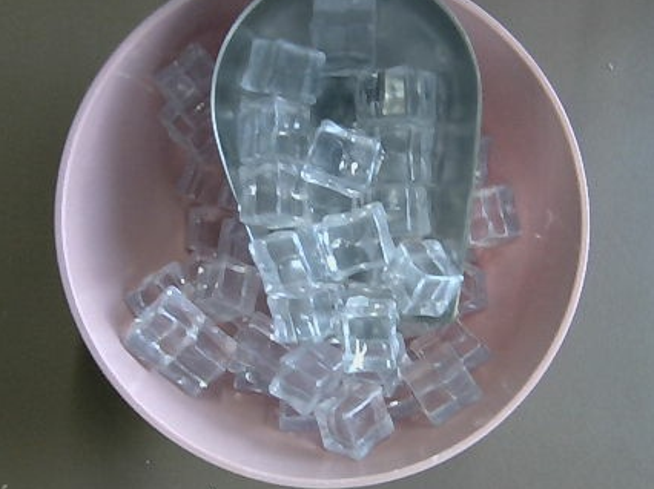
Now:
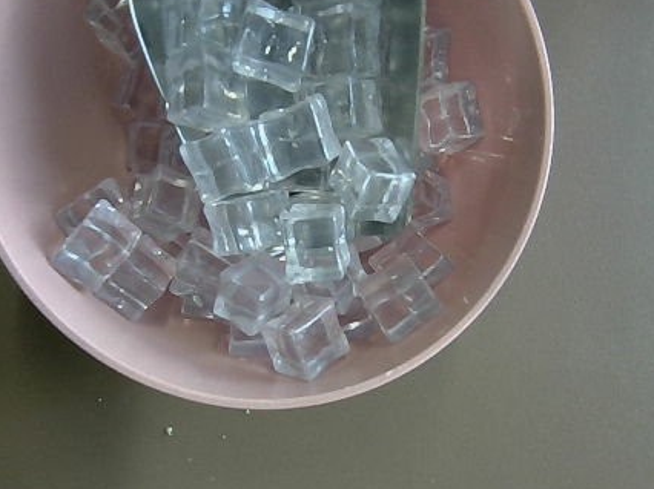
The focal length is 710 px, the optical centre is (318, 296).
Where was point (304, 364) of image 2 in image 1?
[353, 443]
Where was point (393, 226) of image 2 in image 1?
[439, 319]
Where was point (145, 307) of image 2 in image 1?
[203, 384]
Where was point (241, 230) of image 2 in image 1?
[300, 318]
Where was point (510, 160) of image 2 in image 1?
[544, 256]
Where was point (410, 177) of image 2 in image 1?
[458, 278]
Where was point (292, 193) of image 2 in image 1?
[347, 286]
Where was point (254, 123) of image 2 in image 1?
[319, 227]
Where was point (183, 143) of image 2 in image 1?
[251, 240]
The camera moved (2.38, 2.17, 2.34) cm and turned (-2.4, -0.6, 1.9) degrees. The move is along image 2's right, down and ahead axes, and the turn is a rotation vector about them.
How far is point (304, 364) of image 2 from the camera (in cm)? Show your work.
Match in image 1: (353, 443)
Lens distortion: small
Corrected for the turn = (353, 443) rotated by (2.4, 0.6, -1.9) degrees = (364, 411)
Disparity in x = 364 - 304 = 60 px
Pixels from centre = 364 - 318 = 46 px
Depth = (focal length * move right - pixels from centre * move ahead) / disparity = (710 * 2.38 - 46 * 2.34) / 60 = (1689.8 - 107.64) / 60 = 1582.16 / 60 = 26.4 cm
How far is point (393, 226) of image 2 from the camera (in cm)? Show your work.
Match in image 1: (439, 319)
Lens distortion: small
Corrected for the turn = (439, 319) rotated by (2.4, 0.6, -1.9) degrees = (447, 285)
Disparity in y = 285 - 226 = 59 px
Pixels from centre = 285 - 296 = -11 px
Depth = (focal length * move down - pixels from centre * move ahead) / disparity = (710 * 2.17 - (-11) * 2.34) / 59 = (1540.7 - (-25.74)) / 59 = 1566.44 / 59 = 26.5 cm
